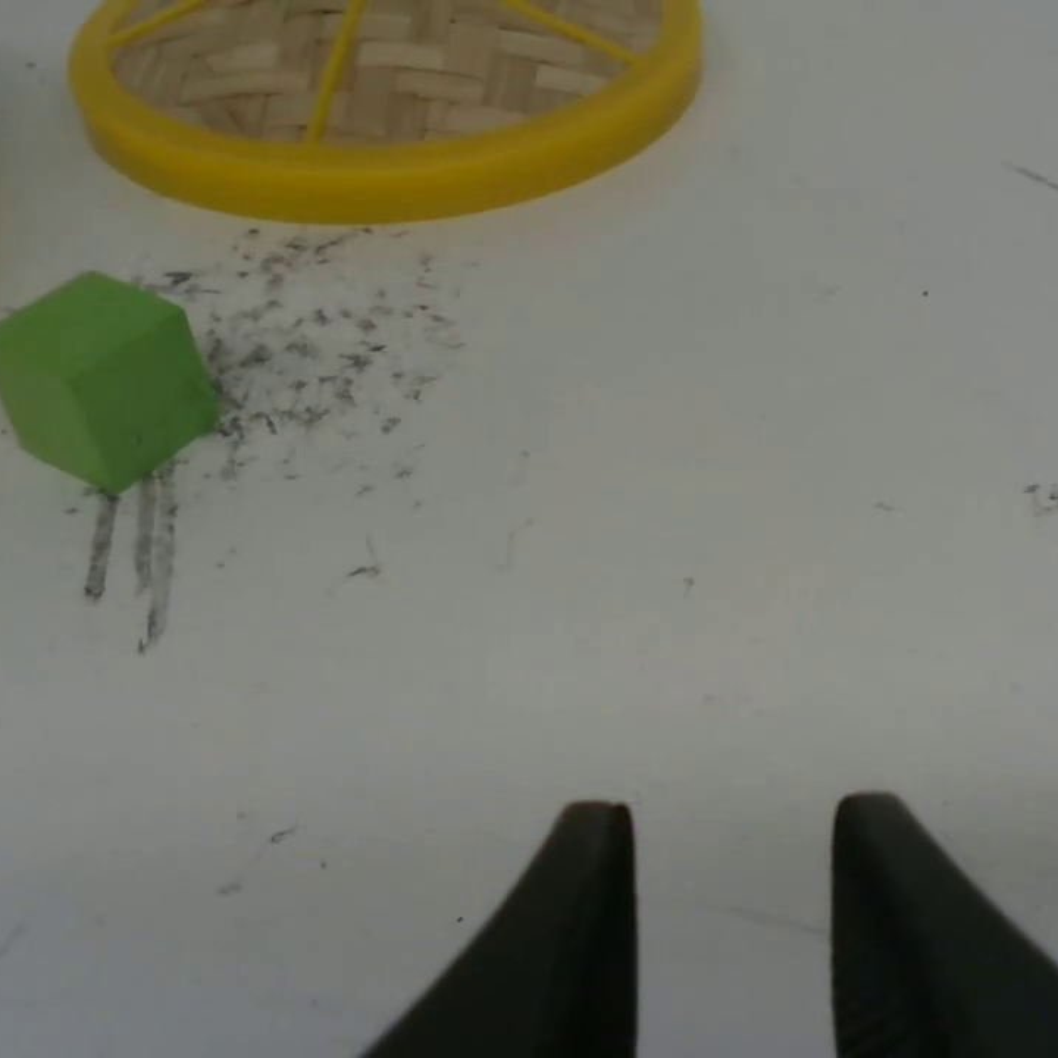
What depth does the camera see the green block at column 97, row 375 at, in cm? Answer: Looks like 28 cm.
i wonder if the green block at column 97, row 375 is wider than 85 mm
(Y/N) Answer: N
